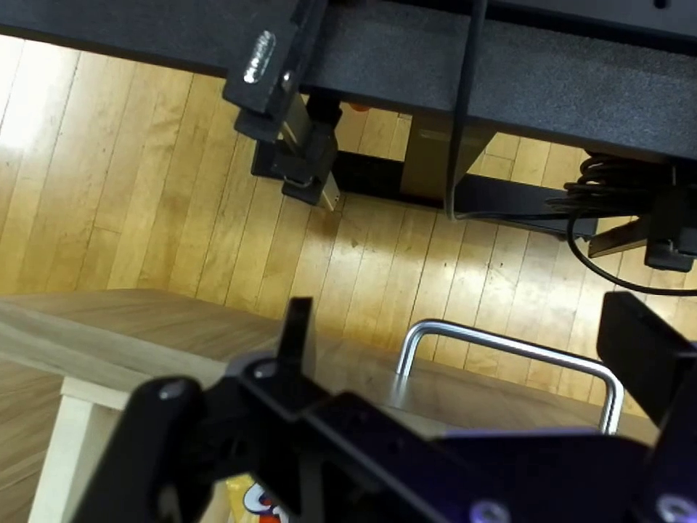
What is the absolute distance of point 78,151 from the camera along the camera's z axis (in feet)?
3.420

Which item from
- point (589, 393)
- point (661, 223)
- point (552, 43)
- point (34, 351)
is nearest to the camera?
point (34, 351)

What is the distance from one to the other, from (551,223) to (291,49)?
79.3cm

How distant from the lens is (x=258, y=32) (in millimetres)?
190

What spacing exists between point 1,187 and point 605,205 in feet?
3.650

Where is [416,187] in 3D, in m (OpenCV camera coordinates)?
(0.106, -0.116, 0.820)

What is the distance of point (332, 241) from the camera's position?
3.288 feet

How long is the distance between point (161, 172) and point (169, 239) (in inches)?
5.15

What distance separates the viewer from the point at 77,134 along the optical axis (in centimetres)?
104.4

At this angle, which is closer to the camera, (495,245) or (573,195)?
(573,195)

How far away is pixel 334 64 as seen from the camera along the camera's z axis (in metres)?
0.226

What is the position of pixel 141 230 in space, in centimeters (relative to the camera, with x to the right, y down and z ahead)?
(-39.8, -6.0, 102.8)

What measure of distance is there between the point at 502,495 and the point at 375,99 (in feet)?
0.610

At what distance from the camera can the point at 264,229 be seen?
1.012 meters

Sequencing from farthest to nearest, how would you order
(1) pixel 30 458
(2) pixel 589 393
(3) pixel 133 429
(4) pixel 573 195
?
(2) pixel 589 393 → (1) pixel 30 458 → (4) pixel 573 195 → (3) pixel 133 429

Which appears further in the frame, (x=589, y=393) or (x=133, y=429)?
(x=589, y=393)

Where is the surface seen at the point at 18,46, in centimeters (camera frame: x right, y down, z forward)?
(-65.4, -42.7, 105.8)

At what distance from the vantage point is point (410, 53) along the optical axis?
0.733 feet

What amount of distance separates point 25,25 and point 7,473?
43.2 centimetres

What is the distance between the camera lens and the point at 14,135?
1.052 metres

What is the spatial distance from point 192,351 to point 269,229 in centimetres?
82.4

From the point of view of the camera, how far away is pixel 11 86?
1.056 meters
